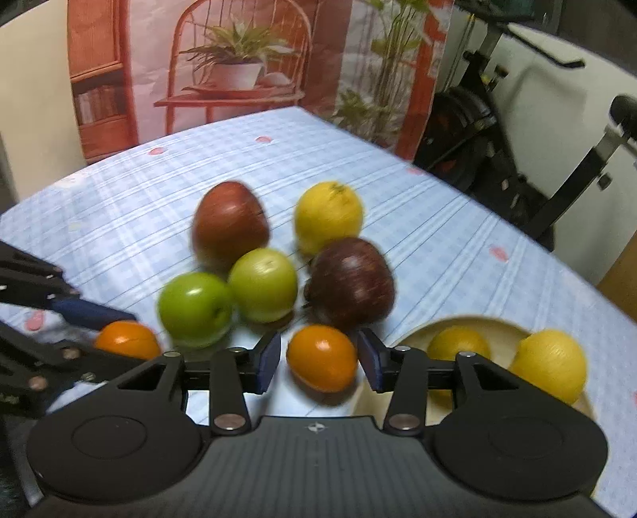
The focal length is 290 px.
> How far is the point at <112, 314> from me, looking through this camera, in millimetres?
139 millimetres
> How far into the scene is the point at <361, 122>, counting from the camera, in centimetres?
93.2 centimetres
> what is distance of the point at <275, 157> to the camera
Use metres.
0.363 metres
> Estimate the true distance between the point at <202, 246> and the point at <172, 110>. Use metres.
0.749 metres
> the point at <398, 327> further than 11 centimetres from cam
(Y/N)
Y
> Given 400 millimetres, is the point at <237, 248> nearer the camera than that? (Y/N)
Y
